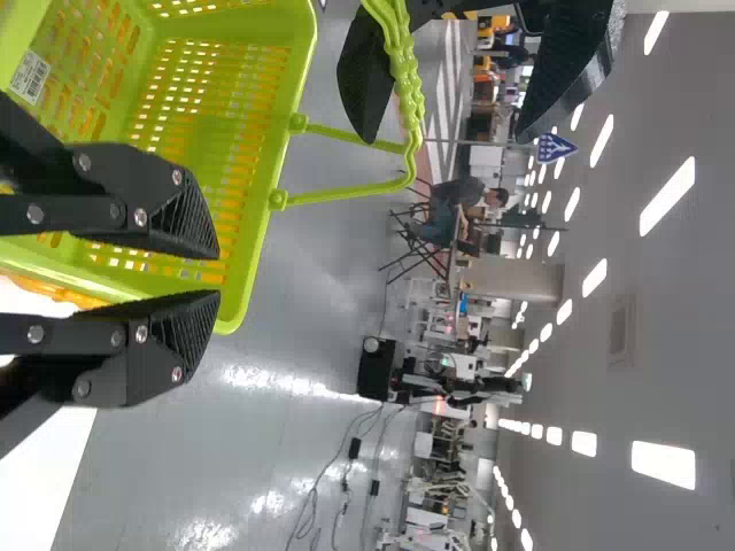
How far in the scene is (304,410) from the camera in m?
3.15

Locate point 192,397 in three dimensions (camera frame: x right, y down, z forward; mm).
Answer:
(-751, 523, 1880)

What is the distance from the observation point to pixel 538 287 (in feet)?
25.43

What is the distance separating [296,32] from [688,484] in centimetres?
407.7

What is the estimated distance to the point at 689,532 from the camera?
10.470ft

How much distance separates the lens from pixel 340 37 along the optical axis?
10.143 ft

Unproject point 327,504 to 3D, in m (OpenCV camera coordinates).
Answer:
(-0.391, 2.033, 3.937)

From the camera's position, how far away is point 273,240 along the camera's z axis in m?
2.42

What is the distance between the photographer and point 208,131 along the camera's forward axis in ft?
1.49

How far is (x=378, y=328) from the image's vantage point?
499.3 cm

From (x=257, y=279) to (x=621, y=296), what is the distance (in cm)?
460.0

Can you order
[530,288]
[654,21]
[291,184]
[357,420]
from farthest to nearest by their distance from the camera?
[530,288] > [654,21] > [357,420] > [291,184]

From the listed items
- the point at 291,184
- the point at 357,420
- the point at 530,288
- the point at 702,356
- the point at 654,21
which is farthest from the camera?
the point at 530,288

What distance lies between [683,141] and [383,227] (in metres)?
2.94

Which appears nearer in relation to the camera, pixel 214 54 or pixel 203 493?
pixel 214 54

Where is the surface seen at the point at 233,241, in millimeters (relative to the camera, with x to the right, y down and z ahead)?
(-129, -29, 419)

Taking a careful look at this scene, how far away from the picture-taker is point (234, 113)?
45.9 cm

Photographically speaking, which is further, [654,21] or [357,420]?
[654,21]

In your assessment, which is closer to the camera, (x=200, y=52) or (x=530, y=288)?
(x=200, y=52)

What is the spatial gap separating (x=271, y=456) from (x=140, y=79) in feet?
8.56

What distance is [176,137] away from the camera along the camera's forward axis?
1.506ft

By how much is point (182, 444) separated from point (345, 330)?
2.06 meters

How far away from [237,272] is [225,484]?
218.1cm
